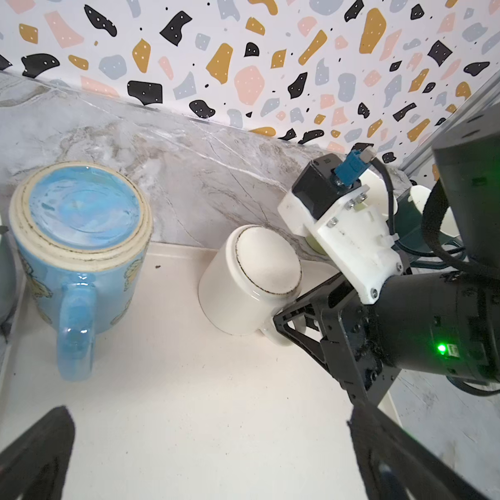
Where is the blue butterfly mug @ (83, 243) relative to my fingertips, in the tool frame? 7.7 cm to the left; 2.3 cm up; 8.8 cm forward
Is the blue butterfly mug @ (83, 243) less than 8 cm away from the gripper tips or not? no
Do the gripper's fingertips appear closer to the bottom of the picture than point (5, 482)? no
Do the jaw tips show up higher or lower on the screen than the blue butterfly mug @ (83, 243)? lower
